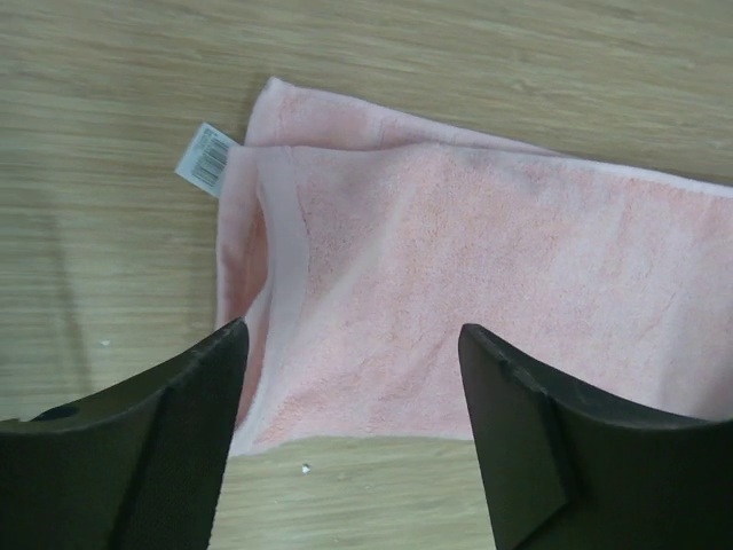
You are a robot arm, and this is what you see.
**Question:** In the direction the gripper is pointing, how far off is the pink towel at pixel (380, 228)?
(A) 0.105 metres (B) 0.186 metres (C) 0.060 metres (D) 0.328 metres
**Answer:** A

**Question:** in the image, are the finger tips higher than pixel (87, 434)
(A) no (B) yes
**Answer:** B

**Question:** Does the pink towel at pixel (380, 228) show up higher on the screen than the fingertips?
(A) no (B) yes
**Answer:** B

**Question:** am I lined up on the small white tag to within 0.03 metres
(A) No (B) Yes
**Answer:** A

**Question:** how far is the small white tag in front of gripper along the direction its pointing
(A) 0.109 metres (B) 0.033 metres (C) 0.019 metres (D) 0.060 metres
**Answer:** A

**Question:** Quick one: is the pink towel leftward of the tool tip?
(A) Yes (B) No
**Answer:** B

